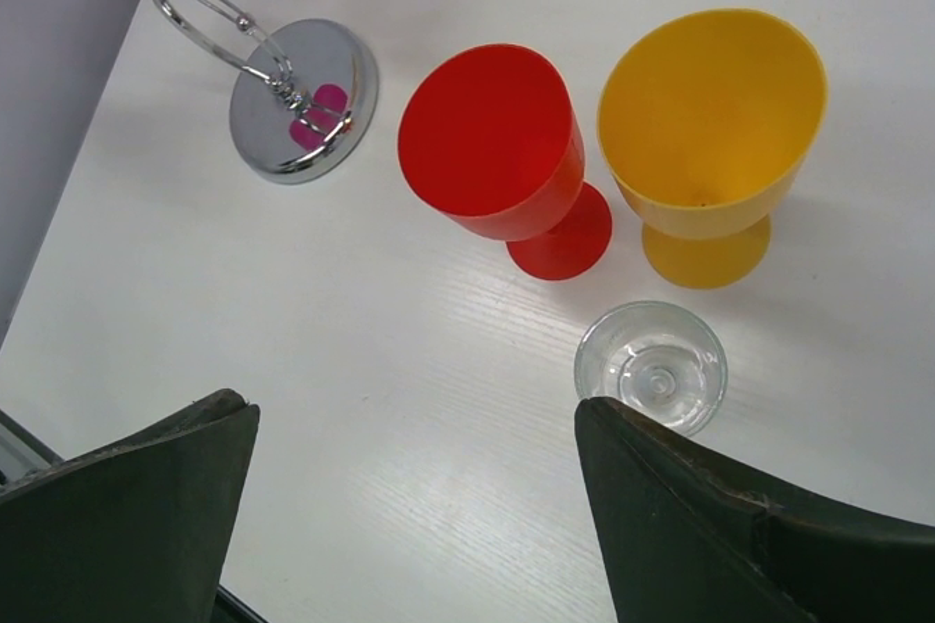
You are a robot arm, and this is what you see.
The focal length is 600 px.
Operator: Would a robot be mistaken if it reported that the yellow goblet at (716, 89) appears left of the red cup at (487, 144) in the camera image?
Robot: yes
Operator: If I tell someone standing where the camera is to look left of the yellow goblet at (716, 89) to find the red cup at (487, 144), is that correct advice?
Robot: yes
